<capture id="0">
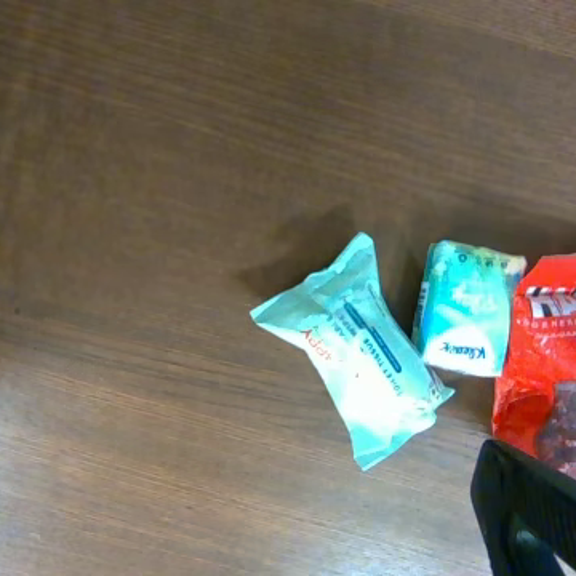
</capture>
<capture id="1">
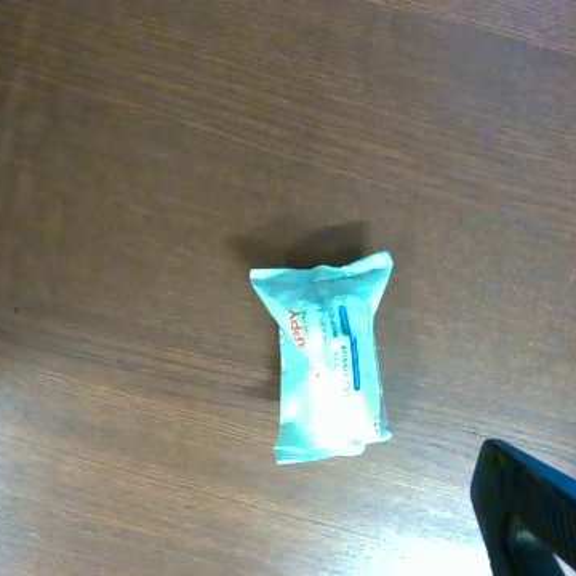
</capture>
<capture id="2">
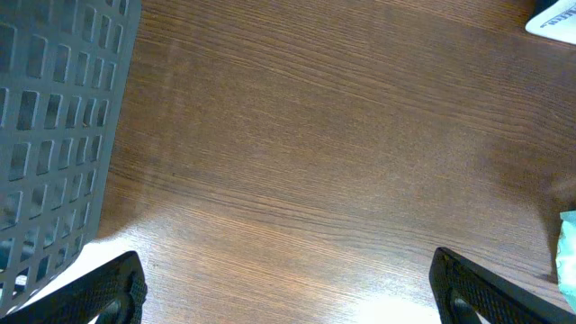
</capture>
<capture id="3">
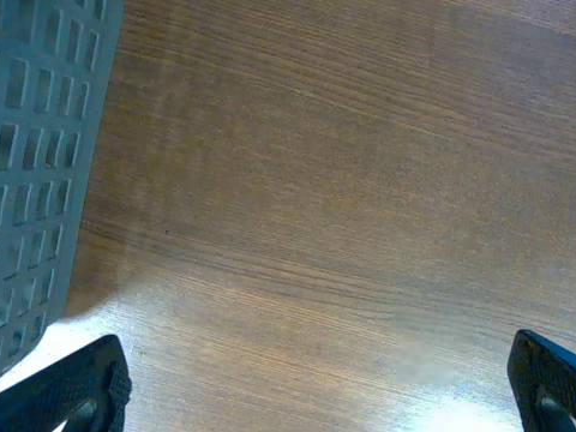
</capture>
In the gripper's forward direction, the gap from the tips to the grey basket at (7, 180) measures 14.7 centimetres.
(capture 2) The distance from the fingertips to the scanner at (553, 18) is 36.3 centimetres.
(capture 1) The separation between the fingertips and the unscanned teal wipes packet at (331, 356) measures 22.3 centimetres.
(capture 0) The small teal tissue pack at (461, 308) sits 25.8 centimetres from the gripper's fingertips.
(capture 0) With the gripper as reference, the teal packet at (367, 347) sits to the right.
